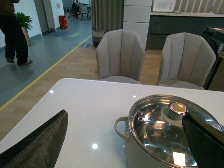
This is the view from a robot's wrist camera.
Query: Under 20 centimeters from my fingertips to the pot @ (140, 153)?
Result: no
